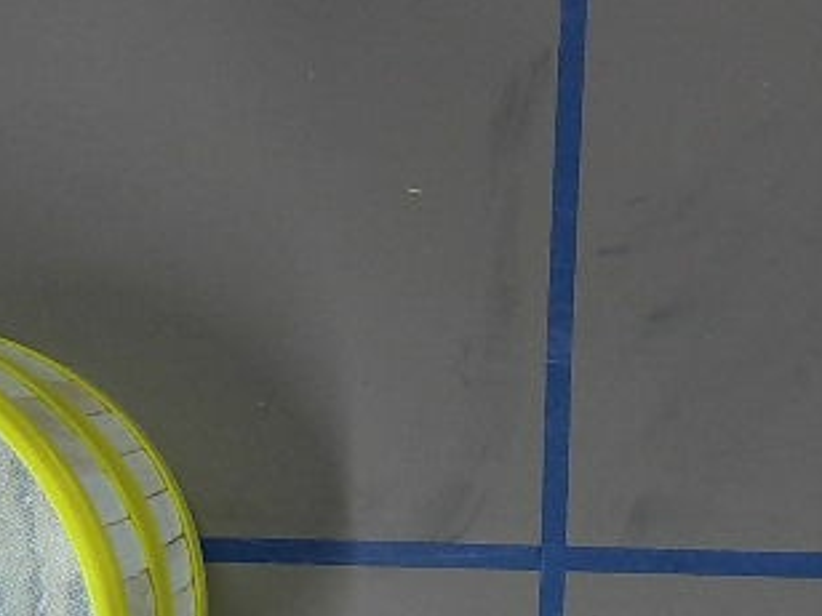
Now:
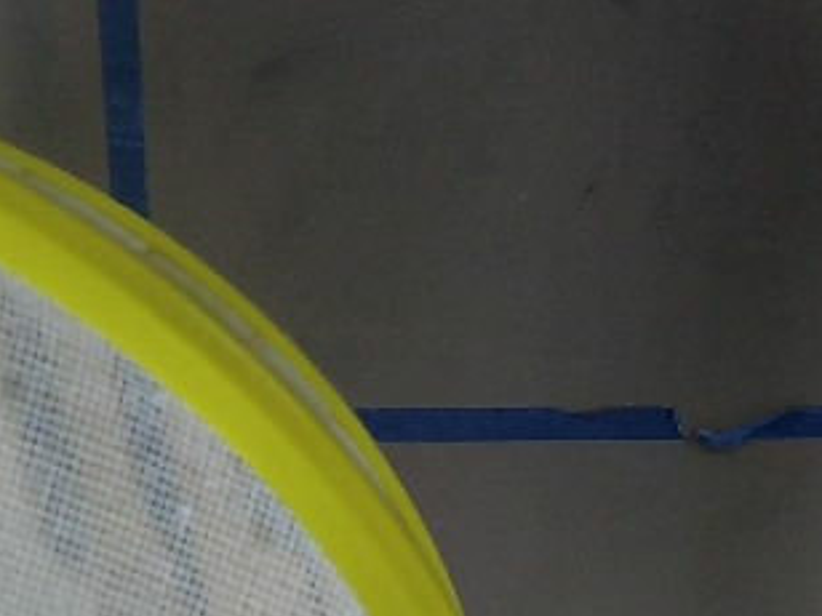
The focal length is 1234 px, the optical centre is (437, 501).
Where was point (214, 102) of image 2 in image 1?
[621, 336]
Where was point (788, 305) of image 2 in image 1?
out of view
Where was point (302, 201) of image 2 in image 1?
[676, 403]
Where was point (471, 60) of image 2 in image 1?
[796, 311]
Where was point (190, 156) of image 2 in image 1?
[602, 371]
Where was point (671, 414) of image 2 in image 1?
out of view
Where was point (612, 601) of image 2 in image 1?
out of view
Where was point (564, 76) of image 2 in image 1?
out of view
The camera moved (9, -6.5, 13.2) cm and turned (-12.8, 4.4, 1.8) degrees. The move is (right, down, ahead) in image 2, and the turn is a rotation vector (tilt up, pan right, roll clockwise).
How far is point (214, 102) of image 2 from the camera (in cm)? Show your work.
Same point in image 1: (621, 336)
Lens distortion: small
With the camera's turn undone = (621, 336) rotated by (12.8, -4.4, -1.8) degrees = (522, 40)
Parallax in x = 522 − 214 = 308 px
Pixels from centre = 522 − 437 = 85 px
Depth = (focal length × move right − pixels from centre × move ahead) ÷ parallax = (1234 × 9 − 85 × 13.2) ÷ 308 = (11106 − 1122) ÷ 308 = 9984 ÷ 308 = 32.4 cm
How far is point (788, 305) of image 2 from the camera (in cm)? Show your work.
Same point in image 1: out of view, so can't triangulate
Estimated depth ≈ 35.1 cm
